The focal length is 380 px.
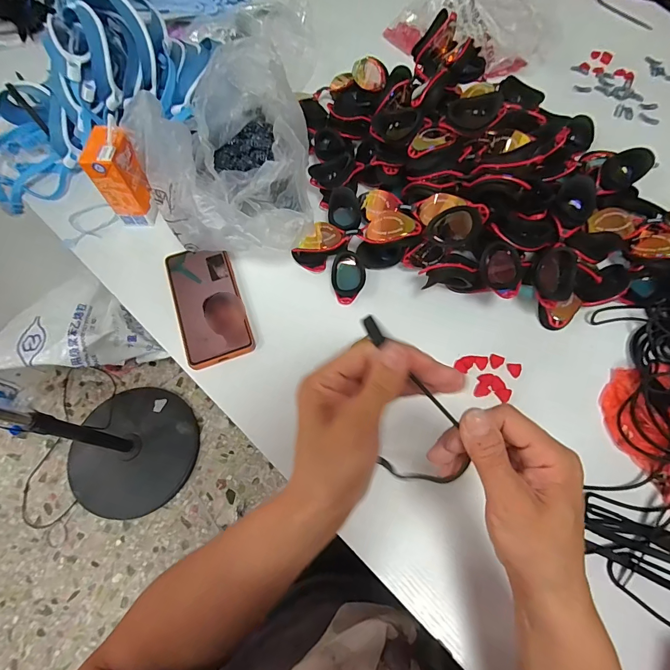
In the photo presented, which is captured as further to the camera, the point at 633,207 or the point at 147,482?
the point at 147,482

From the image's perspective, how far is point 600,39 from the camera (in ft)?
2.270

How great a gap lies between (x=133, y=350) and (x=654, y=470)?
1125 mm

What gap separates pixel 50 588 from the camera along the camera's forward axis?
102.6cm

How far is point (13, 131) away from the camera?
1.921 feet

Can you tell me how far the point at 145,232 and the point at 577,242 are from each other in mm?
555

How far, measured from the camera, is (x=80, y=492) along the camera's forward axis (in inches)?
43.44

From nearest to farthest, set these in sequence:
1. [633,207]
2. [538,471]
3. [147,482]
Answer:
[538,471] → [633,207] → [147,482]

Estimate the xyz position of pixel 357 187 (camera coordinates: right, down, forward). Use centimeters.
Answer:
(3.2, -20.8, 54.0)

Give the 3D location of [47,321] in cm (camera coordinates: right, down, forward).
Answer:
(-75.1, -3.5, 99.6)

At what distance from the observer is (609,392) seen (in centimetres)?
41.1

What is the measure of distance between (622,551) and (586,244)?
319 mm

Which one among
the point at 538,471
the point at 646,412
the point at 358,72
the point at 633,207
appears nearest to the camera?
the point at 538,471

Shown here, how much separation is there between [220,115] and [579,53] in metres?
0.641

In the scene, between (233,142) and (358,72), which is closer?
(233,142)

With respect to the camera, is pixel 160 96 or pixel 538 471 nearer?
pixel 538 471

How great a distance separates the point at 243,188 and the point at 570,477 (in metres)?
0.413

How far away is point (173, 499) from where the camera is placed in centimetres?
110.7

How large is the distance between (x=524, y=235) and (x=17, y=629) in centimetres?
147.3

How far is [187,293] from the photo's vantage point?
465 mm

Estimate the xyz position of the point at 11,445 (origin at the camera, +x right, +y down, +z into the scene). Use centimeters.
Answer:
(-100.6, 34.5, 118.9)

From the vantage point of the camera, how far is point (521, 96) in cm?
54.5

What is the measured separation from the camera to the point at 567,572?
0.681 feet
